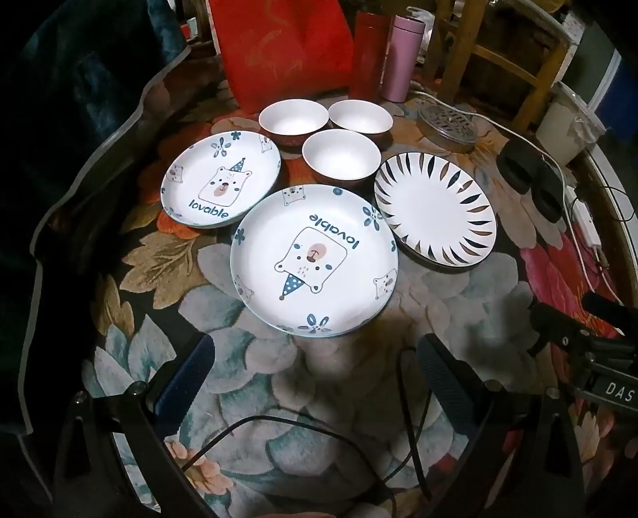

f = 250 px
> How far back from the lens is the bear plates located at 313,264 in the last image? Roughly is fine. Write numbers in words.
Twenty-nine centimetres.
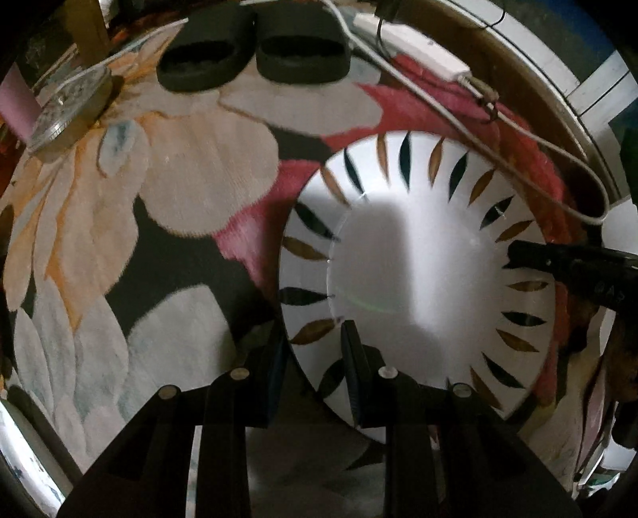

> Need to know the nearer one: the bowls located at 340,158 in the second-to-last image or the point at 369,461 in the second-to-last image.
The point at 369,461 in the second-to-last image.
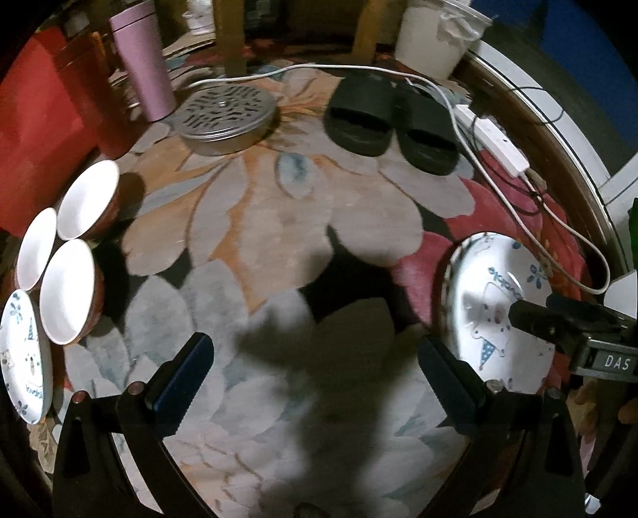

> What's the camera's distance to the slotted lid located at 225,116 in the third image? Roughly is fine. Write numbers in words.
Twenty-five centimetres.
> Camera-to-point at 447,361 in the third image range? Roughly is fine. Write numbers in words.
Eight centimetres.
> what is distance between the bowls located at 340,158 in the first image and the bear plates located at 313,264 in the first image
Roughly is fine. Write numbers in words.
Seventeen centimetres.
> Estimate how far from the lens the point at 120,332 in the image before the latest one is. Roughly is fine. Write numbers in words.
Twelve centimetres.
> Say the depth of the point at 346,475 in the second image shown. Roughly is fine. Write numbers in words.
Twelve centimetres.
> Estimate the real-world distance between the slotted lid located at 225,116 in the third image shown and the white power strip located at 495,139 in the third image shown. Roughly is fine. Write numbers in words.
Forty-five centimetres.
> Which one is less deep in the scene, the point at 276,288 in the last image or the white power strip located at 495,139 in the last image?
The point at 276,288 in the last image.
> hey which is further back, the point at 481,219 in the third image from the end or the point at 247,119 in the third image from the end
The point at 247,119 in the third image from the end.
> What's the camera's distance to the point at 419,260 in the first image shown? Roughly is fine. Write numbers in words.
Thirty centimetres.
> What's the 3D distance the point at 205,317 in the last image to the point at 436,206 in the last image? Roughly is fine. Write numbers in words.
Twenty-nine centimetres.
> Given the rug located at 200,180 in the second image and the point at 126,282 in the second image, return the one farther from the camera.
The rug located at 200,180 in the second image.
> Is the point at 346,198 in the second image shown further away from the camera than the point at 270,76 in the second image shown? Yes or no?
No.
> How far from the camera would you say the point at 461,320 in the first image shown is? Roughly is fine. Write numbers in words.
Twenty-seven centimetres.
